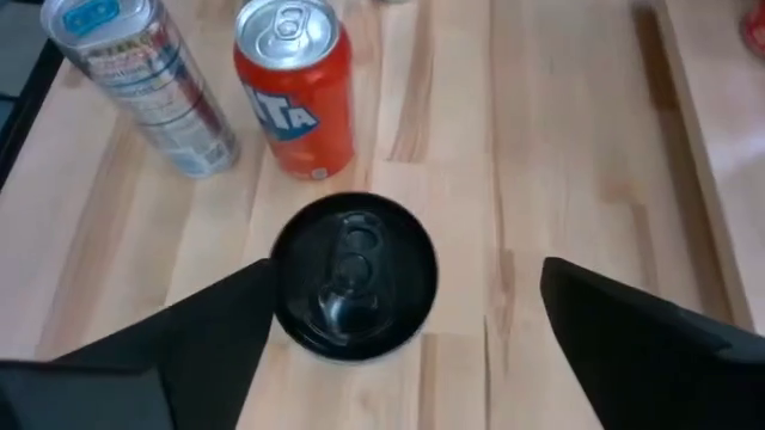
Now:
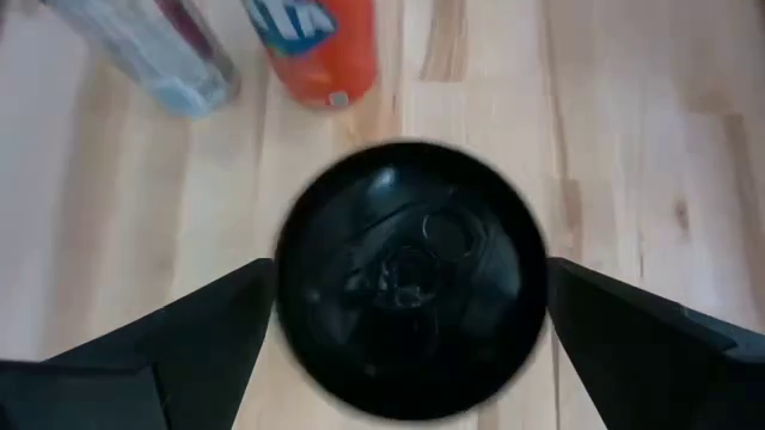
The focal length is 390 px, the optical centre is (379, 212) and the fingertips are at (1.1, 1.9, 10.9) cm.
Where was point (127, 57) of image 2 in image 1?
[153, 132]
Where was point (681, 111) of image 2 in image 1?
[598, 197]
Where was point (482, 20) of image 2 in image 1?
[442, 117]
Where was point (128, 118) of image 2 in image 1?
[142, 173]
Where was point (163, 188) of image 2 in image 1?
[165, 232]
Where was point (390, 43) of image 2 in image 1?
[366, 130]
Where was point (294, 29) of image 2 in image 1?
[286, 122]
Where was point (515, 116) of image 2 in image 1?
[464, 194]
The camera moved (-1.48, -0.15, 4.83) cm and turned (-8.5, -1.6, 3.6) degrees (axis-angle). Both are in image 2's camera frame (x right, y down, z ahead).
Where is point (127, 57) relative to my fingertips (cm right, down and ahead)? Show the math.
In image 1: (153, 132)
Lens distortion: small
Without the rotation = (153, 132) rotated by (8.5, 1.6, -3.6) degrees = (152, 86)
Shift in y = 86 - 57 = 29 px
Pixels from centre = 86 - 212 = -126 px
Depth = (focal length · move down - pixels from centre · move ahead) / shift = (390 · (-0.15) - (-126) · 4.83) / 29 = (-58.5 - (-608.58)) / 29 = 550.08 / 29 = 19.0 cm
Right of the camera ≈ -12.5 cm
Down from the camera ≈ -7.6 cm
Offset = (right, down, depth) - fingertips = (-12.5, -7.6, 19.0) - (1.1, 1.9, 10.9) = (-13.6, -9.5, 8.1) cm
Between the fingers? no
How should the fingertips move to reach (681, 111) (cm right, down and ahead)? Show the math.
In image 1: (598, 197)
Lens distortion: small
Without the rotation = (598, 197) rotated by (8.5, 1.6, -3.6) degrees = (614, 123)
Shift in x = 614 - 681 = -67 px
Pixels from centre = 614 - 379 = 235 px
Depth = (focal length · move right - pixels from centre · move ahead) / shift = (390 · (-1.48) - 235 · 4.83) / (-67) = (-577.2 - 1135.05) / (-67) = -1712.25 / (-67) = 25.6 cm
Right of the camera ≈ 20.2 cm
Down from the camera ≈ -6.7 cm
Offset = (right, down, depth) - fingertips = (20.2, -6.7, 25.6) - (1.1, 1.9, 10.9) = (19.1, -8.6, 14.7) cm
Between the fingers? no
